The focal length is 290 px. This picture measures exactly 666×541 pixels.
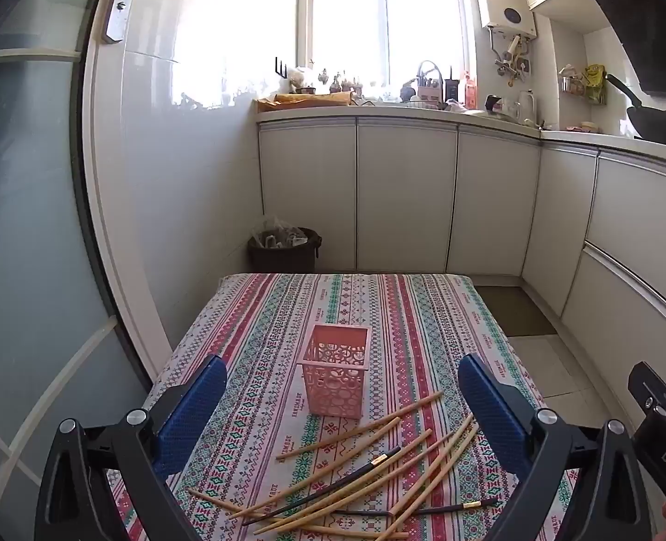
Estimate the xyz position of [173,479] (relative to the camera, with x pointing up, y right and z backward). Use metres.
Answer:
(-0.237, -0.188, -0.223)

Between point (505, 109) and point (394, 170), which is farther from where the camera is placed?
point (505, 109)

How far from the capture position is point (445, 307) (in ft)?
1.780

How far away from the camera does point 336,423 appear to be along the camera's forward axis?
0.322 m

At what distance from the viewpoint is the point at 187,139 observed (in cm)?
60.0

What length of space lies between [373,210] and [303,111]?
48.4 centimetres

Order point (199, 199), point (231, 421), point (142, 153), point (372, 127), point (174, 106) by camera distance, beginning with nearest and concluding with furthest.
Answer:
1. point (231, 421)
2. point (142, 153)
3. point (174, 106)
4. point (199, 199)
5. point (372, 127)

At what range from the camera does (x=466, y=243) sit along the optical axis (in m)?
1.125

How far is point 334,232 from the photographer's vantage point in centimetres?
117.7

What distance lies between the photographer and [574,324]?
718 mm

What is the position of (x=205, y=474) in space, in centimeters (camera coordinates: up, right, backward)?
(-22.9, -14.9, -24.0)

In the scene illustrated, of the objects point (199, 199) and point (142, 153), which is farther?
point (199, 199)

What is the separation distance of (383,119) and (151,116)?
80.7 cm

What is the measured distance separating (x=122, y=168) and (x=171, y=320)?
40.0cm

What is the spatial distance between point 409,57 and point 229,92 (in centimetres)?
122.6

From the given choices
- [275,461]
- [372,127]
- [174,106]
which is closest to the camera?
[275,461]

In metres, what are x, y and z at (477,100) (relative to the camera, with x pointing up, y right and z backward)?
(0.990, 0.818, -1.276)

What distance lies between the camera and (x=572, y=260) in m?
0.748

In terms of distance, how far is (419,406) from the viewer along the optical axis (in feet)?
1.100

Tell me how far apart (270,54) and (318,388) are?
1.379 m

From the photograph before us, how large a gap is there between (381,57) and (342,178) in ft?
3.347

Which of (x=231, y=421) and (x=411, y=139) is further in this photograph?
(x=411, y=139)

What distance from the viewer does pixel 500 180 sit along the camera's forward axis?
0.986 m
